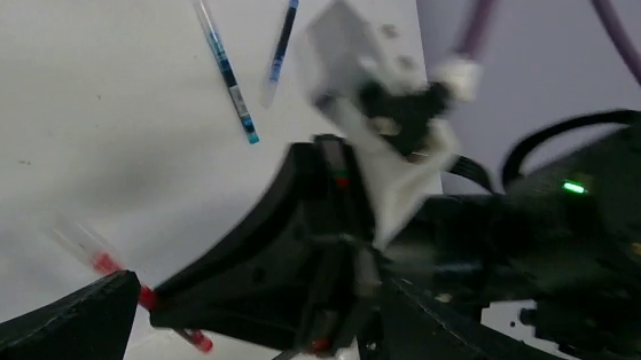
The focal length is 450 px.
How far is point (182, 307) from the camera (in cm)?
23.7
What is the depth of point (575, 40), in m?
0.65
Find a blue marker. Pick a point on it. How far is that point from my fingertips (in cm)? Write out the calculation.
Where the fingertips would meet: pixel (255, 283), depth: about 14.9 cm
Blue marker: pixel (201, 6), depth: about 41.7 cm
Ahead = object depth - fingertip depth = 41.7 - 14.9 = 26.8 cm
Right of the fingertips: about -6.2 cm
Down from the fingertips: about -22.8 cm
Straight-line distance = sqrt(ahead^2 + right^2 + down^2) = sqrt(26.8^2 + (-6.2)^2 + (-22.8)^2) = 35.7 cm
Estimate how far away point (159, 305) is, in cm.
24.3
